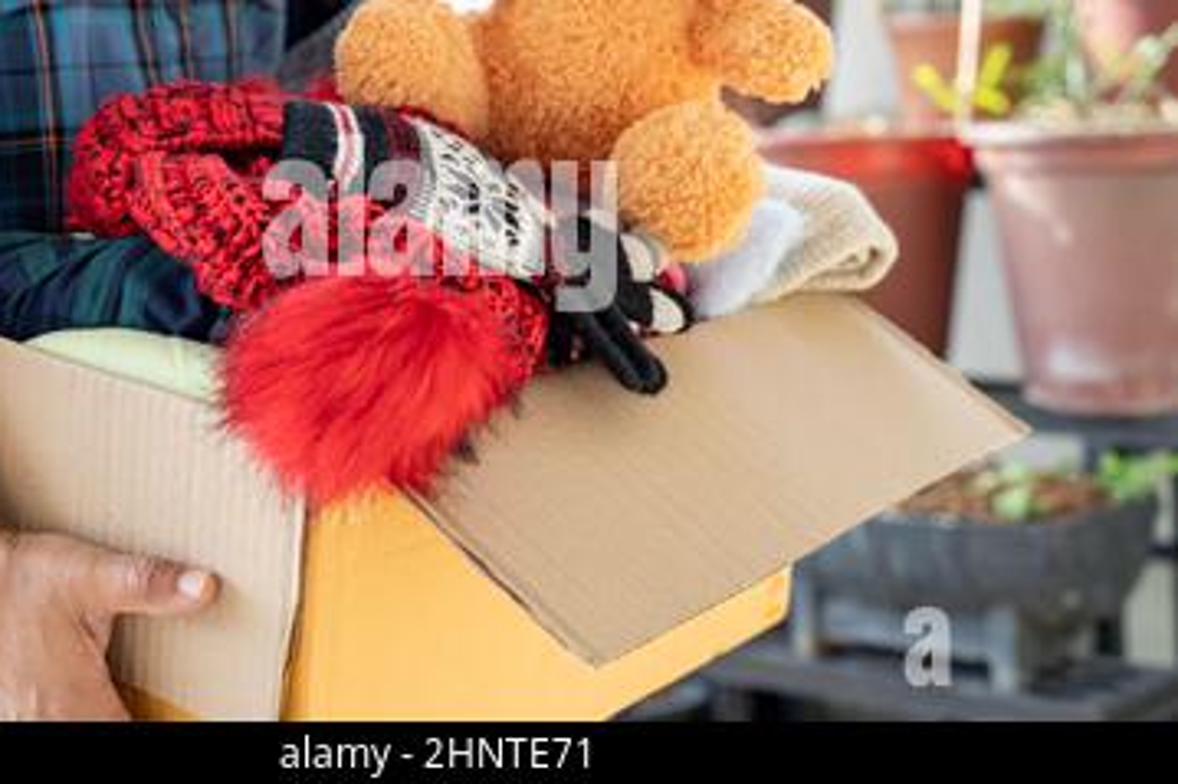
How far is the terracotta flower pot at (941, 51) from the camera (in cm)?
202.9
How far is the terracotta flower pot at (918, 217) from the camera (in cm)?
169.3
